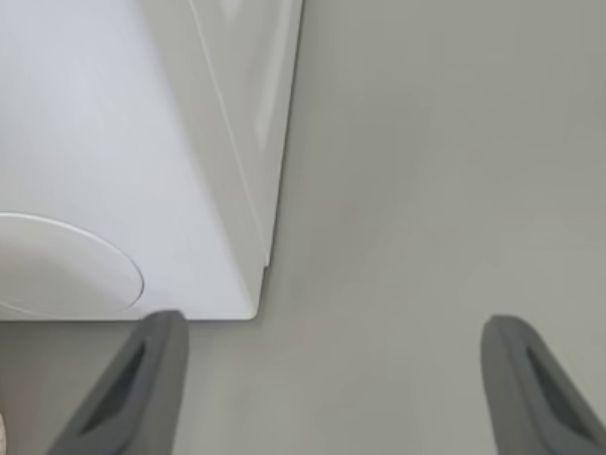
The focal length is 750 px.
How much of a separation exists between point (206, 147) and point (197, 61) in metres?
0.038

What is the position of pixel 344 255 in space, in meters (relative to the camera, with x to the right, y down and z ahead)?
(0.028, 0.018, 0.456)

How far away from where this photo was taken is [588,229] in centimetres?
43.9

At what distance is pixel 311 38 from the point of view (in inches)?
22.49

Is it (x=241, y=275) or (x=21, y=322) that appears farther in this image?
(x=21, y=322)

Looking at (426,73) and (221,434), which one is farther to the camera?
(426,73)

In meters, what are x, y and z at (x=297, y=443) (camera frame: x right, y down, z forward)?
(-0.001, 0.115, 0.392)

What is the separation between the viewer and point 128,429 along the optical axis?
0.075m

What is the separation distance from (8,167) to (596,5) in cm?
44.0

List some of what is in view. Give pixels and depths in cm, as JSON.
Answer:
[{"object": "round white hatch", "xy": [37, 263], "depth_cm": 38.2}]

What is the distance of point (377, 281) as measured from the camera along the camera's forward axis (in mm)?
441

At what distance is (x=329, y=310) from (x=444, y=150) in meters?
0.139

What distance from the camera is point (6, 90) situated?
0.914ft

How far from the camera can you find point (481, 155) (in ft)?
1.585

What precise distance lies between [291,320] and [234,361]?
0.041 metres

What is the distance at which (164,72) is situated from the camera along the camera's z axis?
27.0cm

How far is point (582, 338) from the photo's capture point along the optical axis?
401mm
